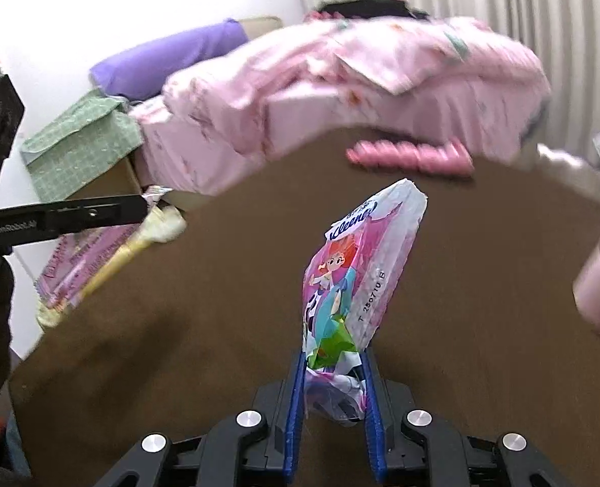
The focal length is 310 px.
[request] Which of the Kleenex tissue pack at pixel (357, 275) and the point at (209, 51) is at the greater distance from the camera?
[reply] I think the point at (209, 51).
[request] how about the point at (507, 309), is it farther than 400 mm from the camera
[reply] nope
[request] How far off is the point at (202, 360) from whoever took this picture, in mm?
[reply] The depth is 187 mm.
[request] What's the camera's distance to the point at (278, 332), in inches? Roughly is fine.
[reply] Around 8 in.
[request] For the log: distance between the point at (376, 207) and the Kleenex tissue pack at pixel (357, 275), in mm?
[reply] 33 mm or so.
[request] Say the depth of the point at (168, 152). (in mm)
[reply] Its depth is about 1294 mm.
